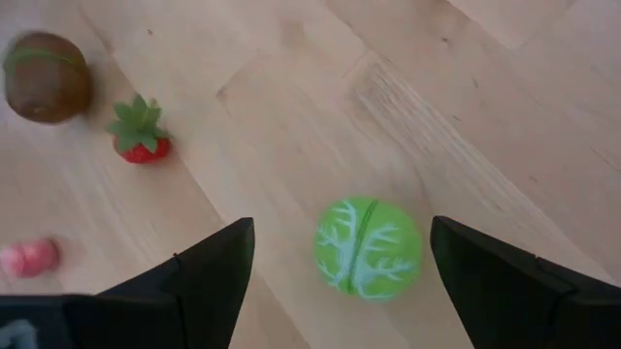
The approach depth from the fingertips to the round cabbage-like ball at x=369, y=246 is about 0.8 inches.
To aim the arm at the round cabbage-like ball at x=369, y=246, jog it 0.6 inches right and 0.8 inches down.
